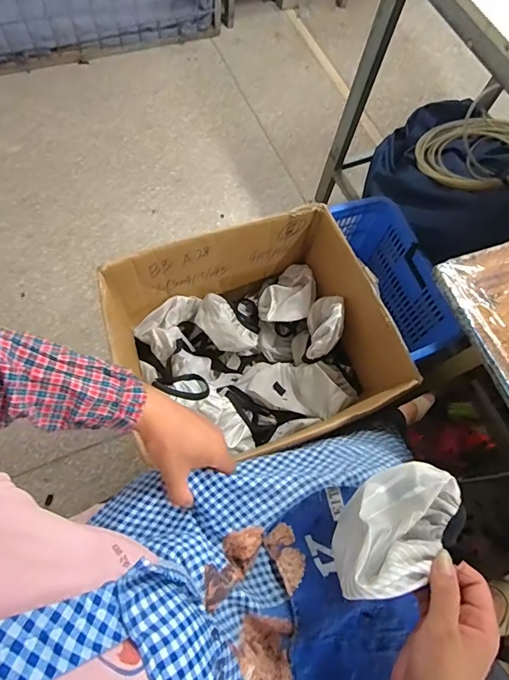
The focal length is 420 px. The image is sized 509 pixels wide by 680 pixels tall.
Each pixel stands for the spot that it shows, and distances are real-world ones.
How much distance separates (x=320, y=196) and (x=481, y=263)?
3.235 feet

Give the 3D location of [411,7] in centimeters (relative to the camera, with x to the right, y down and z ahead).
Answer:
(70.6, -149.4, 189.1)

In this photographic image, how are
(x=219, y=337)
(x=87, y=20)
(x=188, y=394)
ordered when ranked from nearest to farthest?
(x=188, y=394) < (x=219, y=337) < (x=87, y=20)

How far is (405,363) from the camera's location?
61.6cm

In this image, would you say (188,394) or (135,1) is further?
(135,1)

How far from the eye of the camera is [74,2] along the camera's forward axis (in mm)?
1437

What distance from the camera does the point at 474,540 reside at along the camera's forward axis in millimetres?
1155

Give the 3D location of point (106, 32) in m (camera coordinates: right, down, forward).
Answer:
(-0.548, -1.136, 1.557)

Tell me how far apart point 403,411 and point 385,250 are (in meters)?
0.47

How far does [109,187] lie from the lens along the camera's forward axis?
1399mm

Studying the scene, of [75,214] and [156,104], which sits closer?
[75,214]

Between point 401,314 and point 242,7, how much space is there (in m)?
1.59

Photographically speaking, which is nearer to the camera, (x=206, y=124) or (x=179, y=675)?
(x=179, y=675)

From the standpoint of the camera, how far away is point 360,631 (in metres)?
0.45

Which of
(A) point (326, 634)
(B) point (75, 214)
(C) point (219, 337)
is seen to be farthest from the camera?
(B) point (75, 214)

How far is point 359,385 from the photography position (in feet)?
2.54

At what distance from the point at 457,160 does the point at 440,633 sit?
123.9cm

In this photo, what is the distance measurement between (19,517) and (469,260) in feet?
1.58

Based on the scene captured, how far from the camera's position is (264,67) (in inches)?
65.80

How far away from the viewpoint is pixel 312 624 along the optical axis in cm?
44.0

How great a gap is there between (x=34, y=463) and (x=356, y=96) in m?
1.25

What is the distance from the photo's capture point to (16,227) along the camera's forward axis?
51.45 inches

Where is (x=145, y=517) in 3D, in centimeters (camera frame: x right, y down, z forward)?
(-11.5, 18.7, 44.4)
